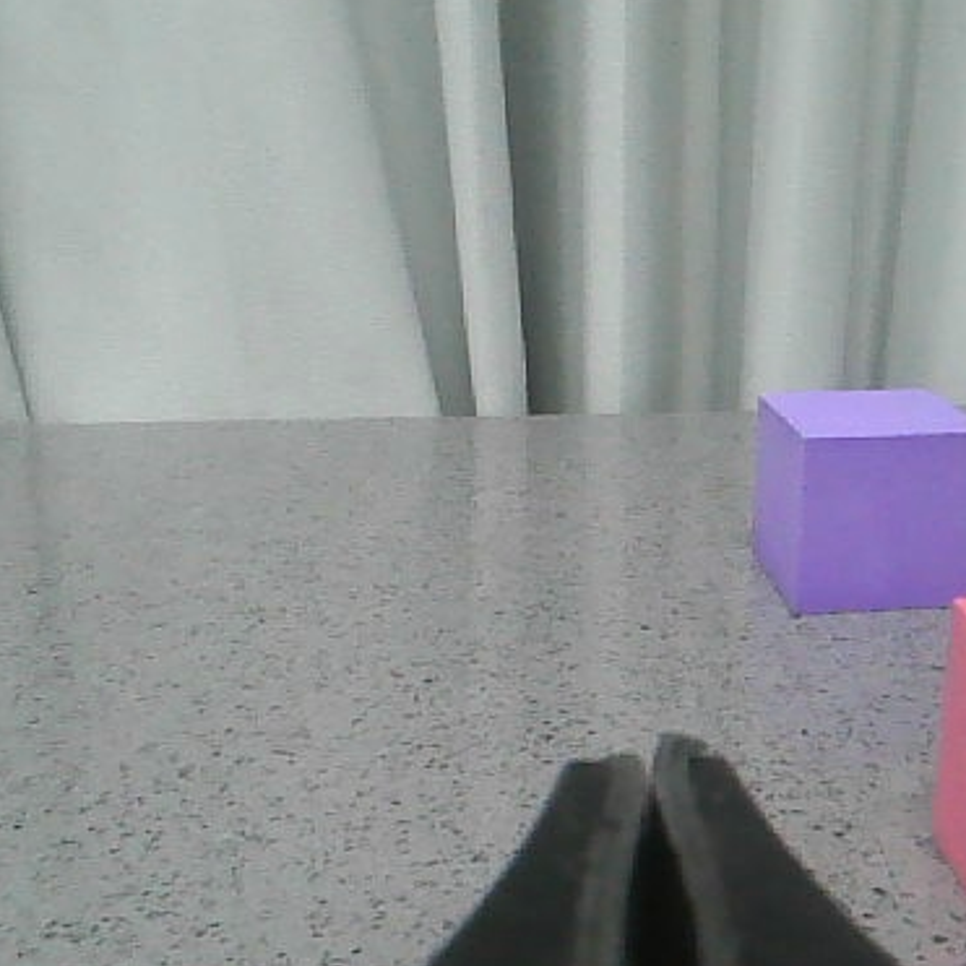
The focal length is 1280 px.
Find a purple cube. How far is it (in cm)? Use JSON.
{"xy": [868, 475], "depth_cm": 40.4}
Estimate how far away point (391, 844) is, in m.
0.294
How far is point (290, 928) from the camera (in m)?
0.265
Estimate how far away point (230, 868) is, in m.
0.286
